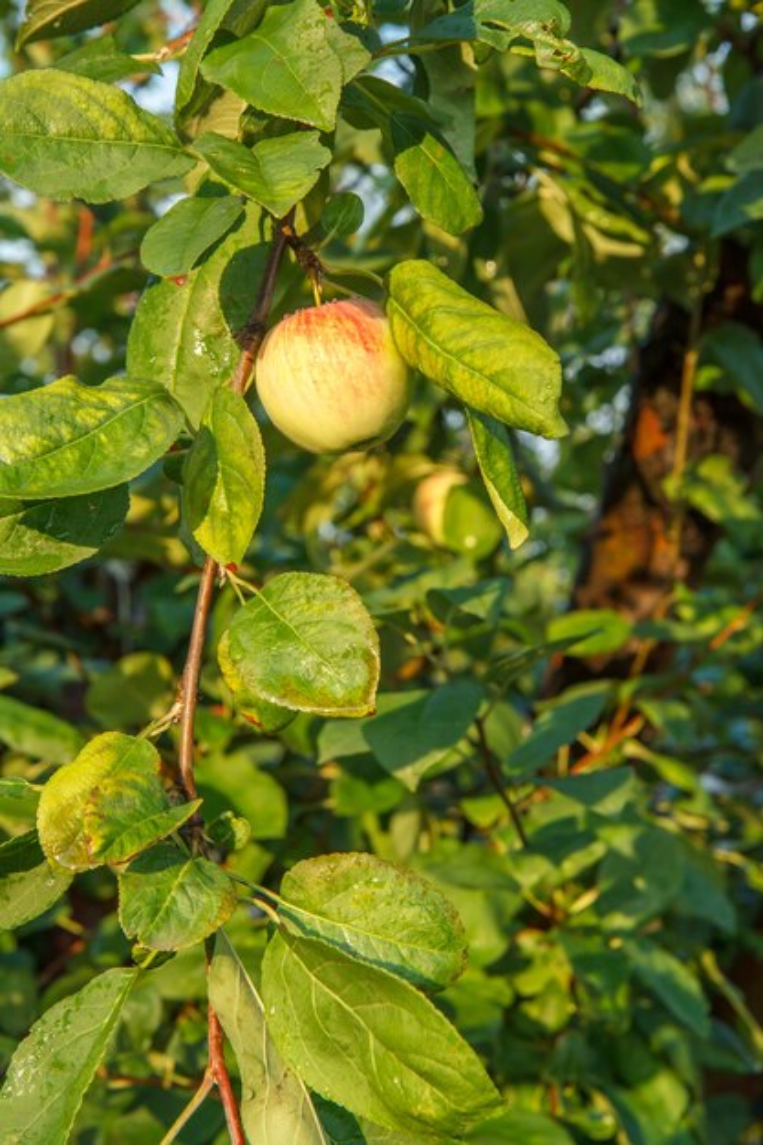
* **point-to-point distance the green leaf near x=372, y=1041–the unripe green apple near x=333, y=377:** 258 mm
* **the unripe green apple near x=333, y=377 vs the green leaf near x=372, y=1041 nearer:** The green leaf
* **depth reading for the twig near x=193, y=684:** 718 mm
